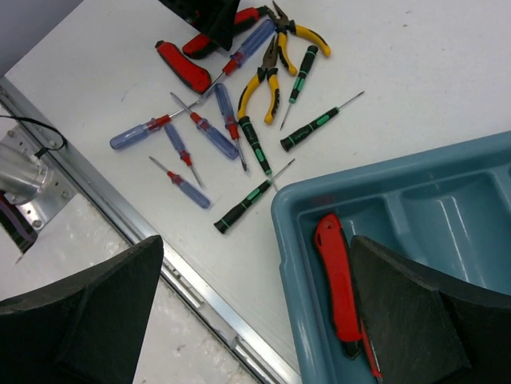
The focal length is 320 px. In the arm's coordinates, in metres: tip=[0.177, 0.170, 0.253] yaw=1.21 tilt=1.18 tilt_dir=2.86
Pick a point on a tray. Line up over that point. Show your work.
Tray: at (435, 206)
Spot straight below the gripper: (289, 274)
Gap right in the image ~ 0.176 m
Gap up in the image ~ 0.083 m
Image right, in the arm's axes = (cos(yaw), sin(yaw)) = (cos(1.21), sin(1.21)) = (0.353, 0.936)
Image up, in the arm's axes = (-sin(yaw), cos(yaw)) = (-0.936, 0.353)
Move = gap right * image right + gap up * image up = 0.176 * (0.353, 0.936) + 0.083 * (-0.936, 0.353) = (-0.016, 0.194) m
New position = tip + move = (0.177, 0.170) + (-0.016, 0.194) = (0.161, 0.364) m
Length of the move = sqrt((-0.016)**2 + 0.194**2) = 0.195 m
Lined up already (within 0.02 m)? 0.195 >= 0.02, so no
